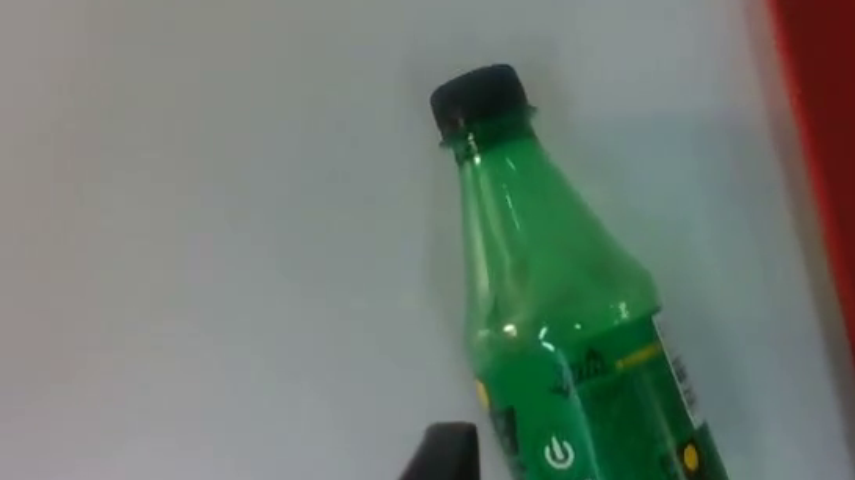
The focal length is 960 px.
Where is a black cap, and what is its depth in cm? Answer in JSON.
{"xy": [486, 94], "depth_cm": 28.3}
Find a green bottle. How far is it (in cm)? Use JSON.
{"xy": [583, 383], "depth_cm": 25.5}
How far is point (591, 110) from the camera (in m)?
0.32
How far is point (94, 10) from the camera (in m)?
0.31
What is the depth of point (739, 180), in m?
0.33
